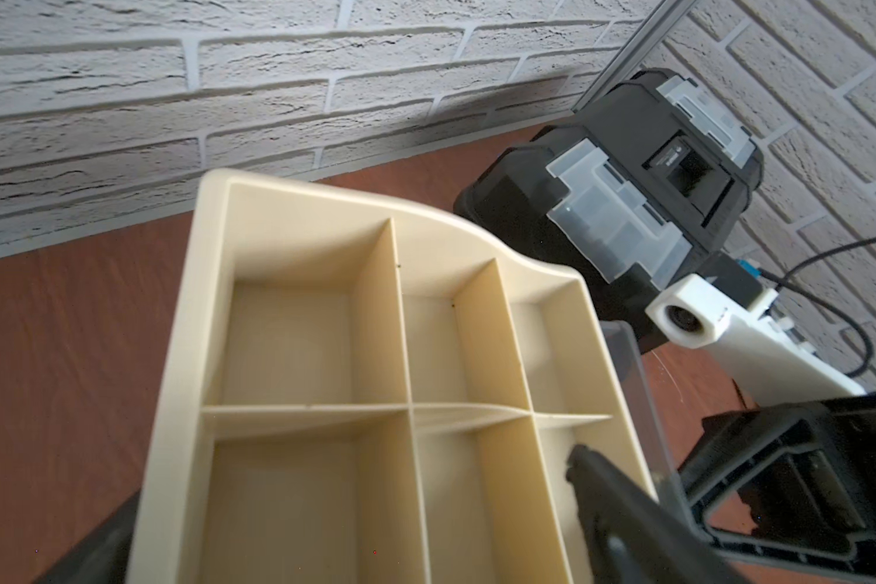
How far must you still advance to be level with the black toolbox seen at (625, 187)? In centimetres, please. Leave out the unit.
27.7
Which way must you shift to be aligned with the black toolbox seen at (625, 187): left or right?
right
